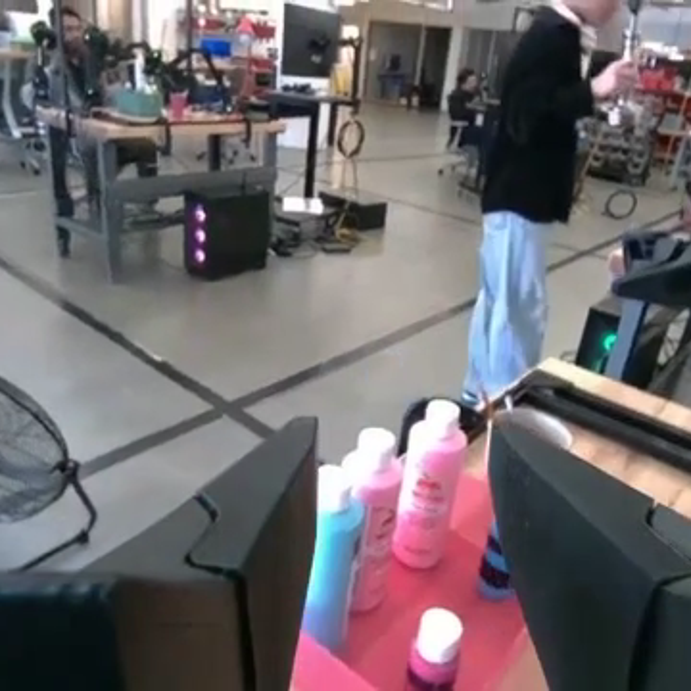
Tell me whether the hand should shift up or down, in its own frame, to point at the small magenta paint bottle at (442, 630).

It's down in the gripper's frame.

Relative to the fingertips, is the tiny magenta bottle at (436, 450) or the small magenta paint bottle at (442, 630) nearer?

It's the small magenta paint bottle that's closer.

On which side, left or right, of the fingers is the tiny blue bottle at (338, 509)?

Hmm, left.

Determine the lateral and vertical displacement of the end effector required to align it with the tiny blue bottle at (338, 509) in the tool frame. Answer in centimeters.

To line the gripper up with the tiny blue bottle at (338, 509) in its own frame, it should move 1.8 cm to the left and 19.2 cm down.

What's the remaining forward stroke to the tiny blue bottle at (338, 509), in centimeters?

26.6 cm more.

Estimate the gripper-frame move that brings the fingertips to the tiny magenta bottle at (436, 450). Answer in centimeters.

Shift 6.2 cm to the right, 20.2 cm down and 36.8 cm forward.

